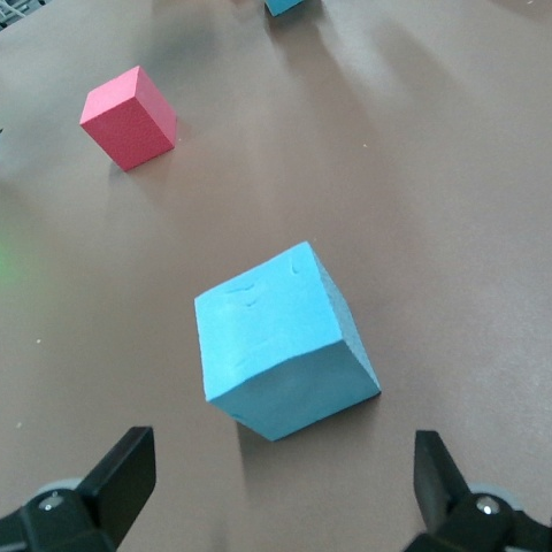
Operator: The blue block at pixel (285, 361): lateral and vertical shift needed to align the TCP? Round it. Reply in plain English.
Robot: Move 0.00 meters to the left and 0.02 meters up to align with the blue block at pixel (285, 361).
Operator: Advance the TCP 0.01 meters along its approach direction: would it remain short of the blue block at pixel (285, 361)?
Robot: yes
